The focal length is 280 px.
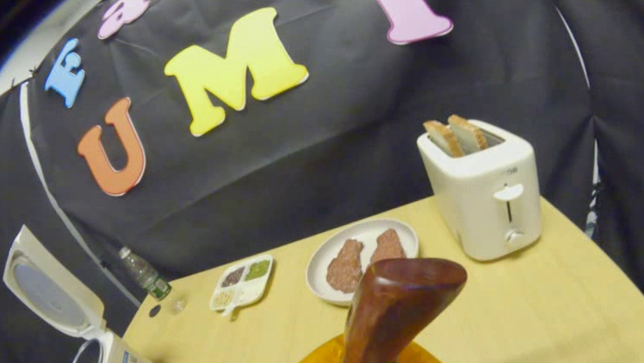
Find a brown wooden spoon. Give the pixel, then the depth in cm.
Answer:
(398, 303), 6.6 cm

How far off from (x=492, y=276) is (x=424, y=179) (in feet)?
1.36

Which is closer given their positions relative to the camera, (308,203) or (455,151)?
(455,151)

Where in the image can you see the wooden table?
[566, 341]

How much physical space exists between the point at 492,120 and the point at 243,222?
746mm

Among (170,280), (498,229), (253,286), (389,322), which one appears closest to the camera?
(389,322)

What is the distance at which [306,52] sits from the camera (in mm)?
619

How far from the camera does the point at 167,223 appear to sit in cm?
79.6

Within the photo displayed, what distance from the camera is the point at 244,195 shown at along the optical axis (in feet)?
2.44

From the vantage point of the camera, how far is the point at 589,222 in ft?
2.03

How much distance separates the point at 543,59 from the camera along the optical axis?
1.629 ft

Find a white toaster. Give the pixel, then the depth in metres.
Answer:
(483, 187), 0.270 metres

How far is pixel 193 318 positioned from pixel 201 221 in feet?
1.13

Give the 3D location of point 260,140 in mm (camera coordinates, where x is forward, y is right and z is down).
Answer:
(698, -160, -121)

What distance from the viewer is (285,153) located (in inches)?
27.50

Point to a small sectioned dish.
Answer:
(242, 280)

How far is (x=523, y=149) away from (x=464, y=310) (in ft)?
0.77

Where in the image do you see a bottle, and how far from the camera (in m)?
(145, 272), 0.544 m

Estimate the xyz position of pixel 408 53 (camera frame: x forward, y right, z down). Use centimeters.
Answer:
(57.5, 18.8, -35.9)

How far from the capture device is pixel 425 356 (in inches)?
3.64

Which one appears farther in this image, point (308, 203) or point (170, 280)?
point (170, 280)

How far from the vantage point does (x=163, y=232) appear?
0.81 meters
